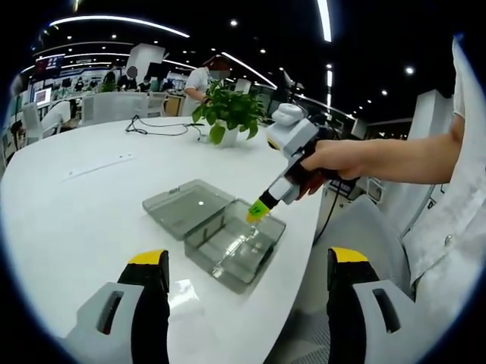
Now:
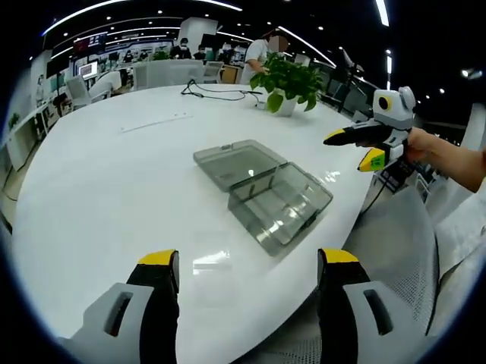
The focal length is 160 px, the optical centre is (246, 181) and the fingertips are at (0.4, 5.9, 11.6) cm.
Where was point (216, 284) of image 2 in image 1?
[194, 330]
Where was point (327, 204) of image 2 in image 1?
[281, 233]
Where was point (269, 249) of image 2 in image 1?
[235, 288]
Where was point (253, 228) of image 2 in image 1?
[214, 271]
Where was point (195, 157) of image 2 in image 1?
[144, 206]
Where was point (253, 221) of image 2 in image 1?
[212, 265]
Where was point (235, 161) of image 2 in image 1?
[184, 204]
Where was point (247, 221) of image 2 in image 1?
[206, 265]
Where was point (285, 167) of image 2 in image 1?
[233, 204]
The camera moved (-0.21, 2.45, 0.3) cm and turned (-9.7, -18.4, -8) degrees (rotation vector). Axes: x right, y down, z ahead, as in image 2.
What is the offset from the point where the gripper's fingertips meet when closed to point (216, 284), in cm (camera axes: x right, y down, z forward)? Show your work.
Same point in image 1: (194, 330)
Lens distortion: too large to triangulate
Estimated depth ≈ 16.7 cm
Right of the camera ≈ -3.7 cm
Down from the camera ≈ 12.9 cm
Offset = (right, down, depth) - fingertips = (-3.7, 12.9, 16.7) - (0.4, 5.9, 11.6) = (-4.1, 7.0, 5.1) cm
Between the fingers? no
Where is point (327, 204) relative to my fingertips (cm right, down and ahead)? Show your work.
Same point in image 1: (281, 233)
Lens distortion: too large to triangulate
Estimated depth ≈ 25.1 cm
Right of the camera ≈ 14.1 cm
Down from the camera ≈ 4.1 cm
Offset = (right, down, depth) - fingertips = (14.1, 4.1, 25.1) - (0.4, 5.9, 11.6) = (13.7, -1.8, 13.5) cm
Between the fingers? no
